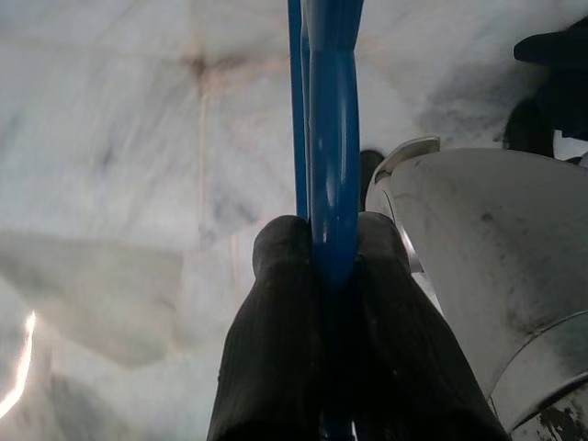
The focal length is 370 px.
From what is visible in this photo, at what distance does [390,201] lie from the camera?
303 mm

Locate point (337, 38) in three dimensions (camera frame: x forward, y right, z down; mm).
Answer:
(65, 7, -33)

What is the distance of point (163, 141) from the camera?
58.1 centimetres

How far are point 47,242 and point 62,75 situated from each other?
0.283 meters

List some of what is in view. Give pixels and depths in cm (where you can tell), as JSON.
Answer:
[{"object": "marble floor", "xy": [110, 138], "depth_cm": 58.3}, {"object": "blue hanger", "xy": [330, 120]}]

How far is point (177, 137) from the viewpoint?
0.577 meters

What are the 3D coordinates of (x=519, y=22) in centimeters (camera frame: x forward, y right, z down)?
(51.0, 31.3, -28.1)

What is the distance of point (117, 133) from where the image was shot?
1.906ft

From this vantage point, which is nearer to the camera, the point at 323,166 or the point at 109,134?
the point at 323,166

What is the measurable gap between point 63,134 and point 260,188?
33.1cm

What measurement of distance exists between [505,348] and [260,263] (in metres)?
0.087

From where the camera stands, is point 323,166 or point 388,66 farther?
point 388,66

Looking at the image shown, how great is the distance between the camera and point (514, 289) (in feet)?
0.388

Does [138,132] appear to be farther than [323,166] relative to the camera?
Yes

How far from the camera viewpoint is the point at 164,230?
0.620m

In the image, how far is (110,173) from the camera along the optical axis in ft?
1.968

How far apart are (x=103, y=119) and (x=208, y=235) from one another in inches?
9.74

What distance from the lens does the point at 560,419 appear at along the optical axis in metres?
0.098
